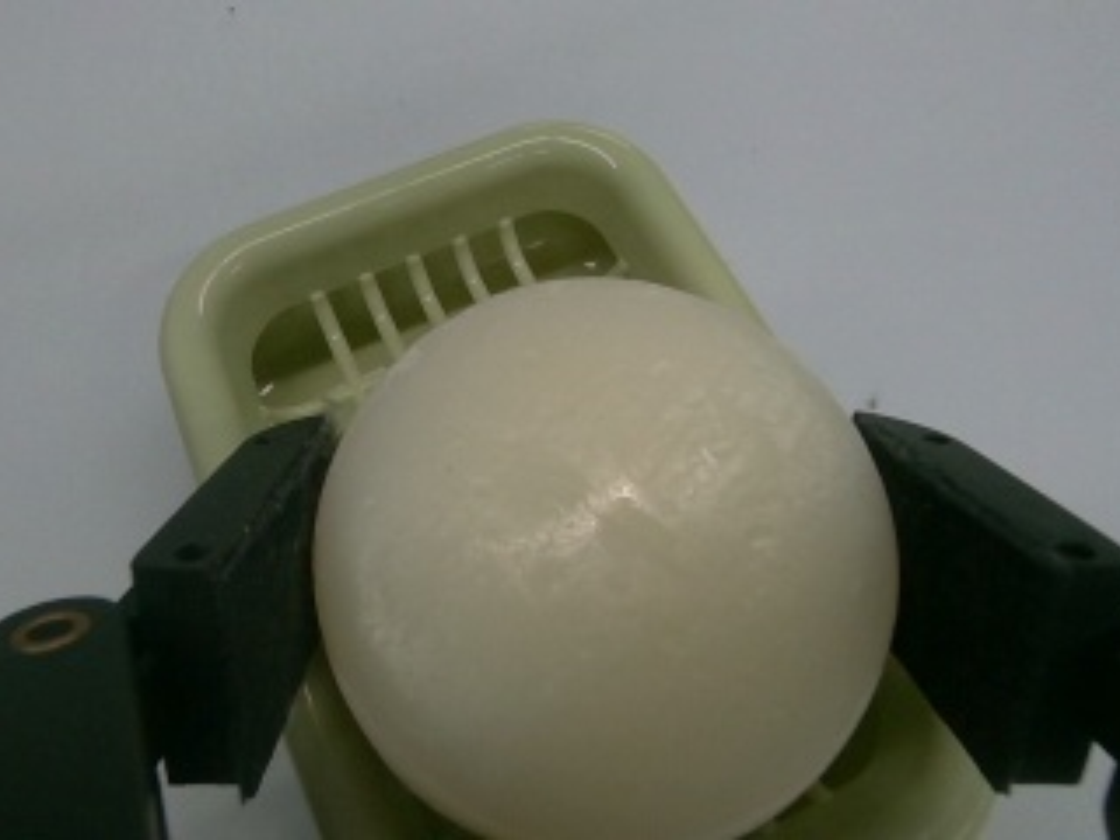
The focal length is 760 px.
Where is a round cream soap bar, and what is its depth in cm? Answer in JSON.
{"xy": [607, 554], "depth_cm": 7.1}
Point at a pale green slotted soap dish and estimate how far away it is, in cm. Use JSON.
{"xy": [316, 288], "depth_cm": 12.6}
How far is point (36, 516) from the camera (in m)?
0.135
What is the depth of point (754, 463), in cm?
7.5
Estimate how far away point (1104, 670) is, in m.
0.067
